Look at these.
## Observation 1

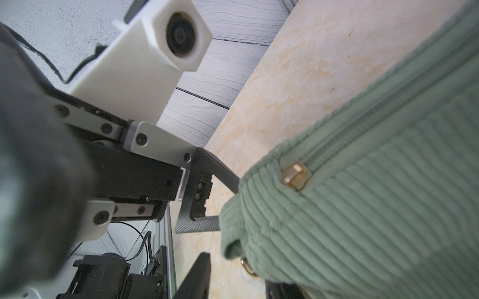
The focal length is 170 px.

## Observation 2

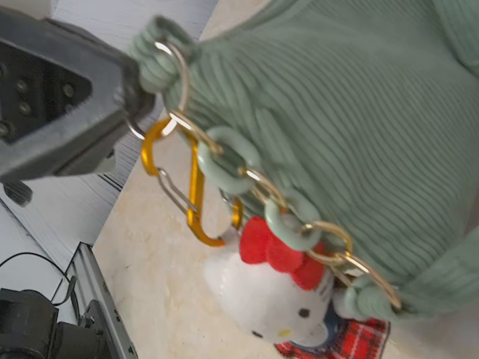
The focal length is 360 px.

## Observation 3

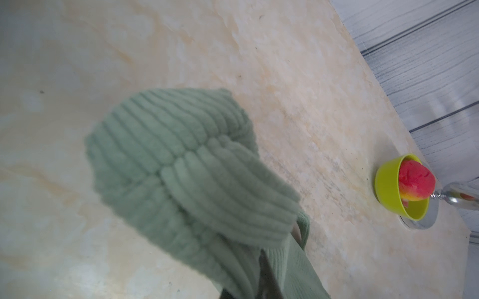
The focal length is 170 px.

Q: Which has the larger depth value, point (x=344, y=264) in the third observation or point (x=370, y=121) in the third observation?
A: point (x=370, y=121) in the third observation
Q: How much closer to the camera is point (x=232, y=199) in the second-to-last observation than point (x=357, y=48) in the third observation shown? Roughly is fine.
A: 23 centimetres
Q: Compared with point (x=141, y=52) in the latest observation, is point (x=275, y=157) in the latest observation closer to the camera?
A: no
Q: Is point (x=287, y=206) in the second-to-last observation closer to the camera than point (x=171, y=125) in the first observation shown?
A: yes
